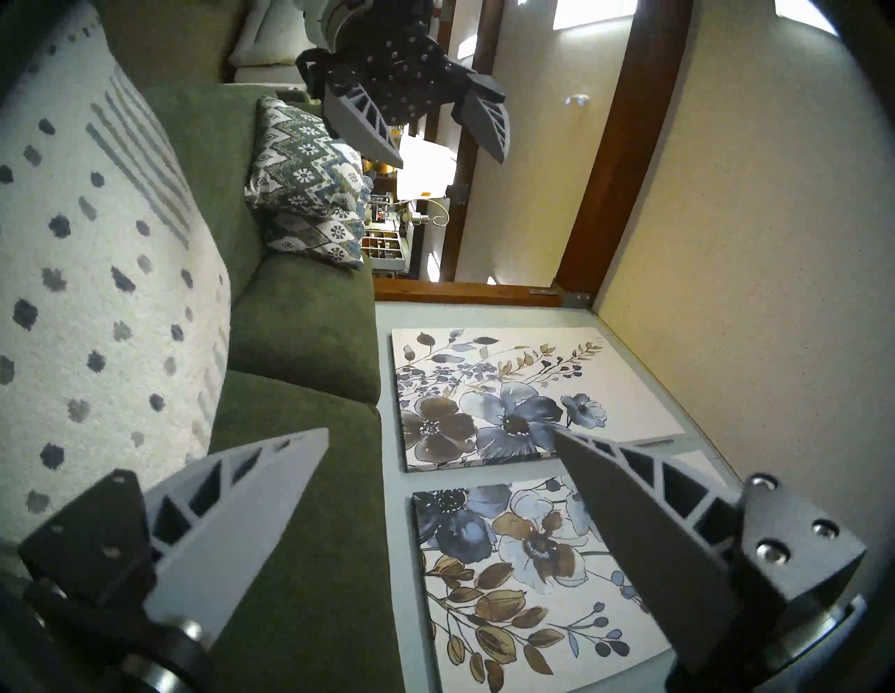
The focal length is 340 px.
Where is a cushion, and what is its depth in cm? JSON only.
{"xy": [312, 626], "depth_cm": 44.3}
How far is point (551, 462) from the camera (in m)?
1.201
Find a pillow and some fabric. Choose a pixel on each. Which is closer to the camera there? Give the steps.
Pillow: pixel (306, 172), depth: about 95.8 cm
Fabric: pixel (209, 121), depth: about 64.3 cm
Comparison: 64.3 < 95.8
Closer to the camera: fabric
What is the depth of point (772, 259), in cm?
114.6
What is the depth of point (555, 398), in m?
1.462
